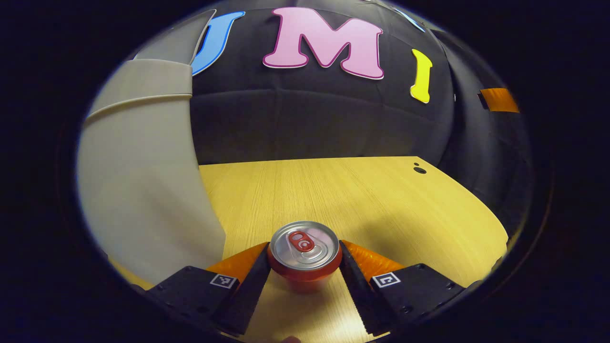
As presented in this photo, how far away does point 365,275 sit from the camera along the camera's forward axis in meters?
0.07

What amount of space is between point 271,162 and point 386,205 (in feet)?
1.23

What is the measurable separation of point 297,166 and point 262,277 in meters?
0.40

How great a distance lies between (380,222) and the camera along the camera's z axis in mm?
273

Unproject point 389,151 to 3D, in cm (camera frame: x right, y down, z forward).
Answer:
(34.0, -10.7, 54.6)

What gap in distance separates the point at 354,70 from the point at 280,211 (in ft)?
1.52

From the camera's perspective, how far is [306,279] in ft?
0.29

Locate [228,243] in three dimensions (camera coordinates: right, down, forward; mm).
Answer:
(-134, 136, 218)

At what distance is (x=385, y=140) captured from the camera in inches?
20.00

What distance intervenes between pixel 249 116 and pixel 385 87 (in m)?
0.43

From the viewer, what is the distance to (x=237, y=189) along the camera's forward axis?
363mm

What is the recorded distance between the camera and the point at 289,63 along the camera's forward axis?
0.951ft

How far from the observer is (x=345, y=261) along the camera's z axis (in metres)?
0.10

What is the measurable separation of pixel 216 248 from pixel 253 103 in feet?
1.27

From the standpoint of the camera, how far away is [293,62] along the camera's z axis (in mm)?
289

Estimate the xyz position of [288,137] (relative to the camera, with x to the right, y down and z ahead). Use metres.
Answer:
(-0.051, -0.131, 0.451)

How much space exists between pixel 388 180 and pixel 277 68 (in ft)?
1.58

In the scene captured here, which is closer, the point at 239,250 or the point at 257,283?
the point at 257,283

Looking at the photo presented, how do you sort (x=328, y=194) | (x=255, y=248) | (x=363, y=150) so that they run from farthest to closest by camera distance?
(x=363, y=150), (x=328, y=194), (x=255, y=248)

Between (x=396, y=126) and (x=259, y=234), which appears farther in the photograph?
(x=396, y=126)

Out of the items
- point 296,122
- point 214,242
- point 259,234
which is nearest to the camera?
point 214,242

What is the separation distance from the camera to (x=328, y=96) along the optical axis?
377 mm

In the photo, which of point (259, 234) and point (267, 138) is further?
point (267, 138)
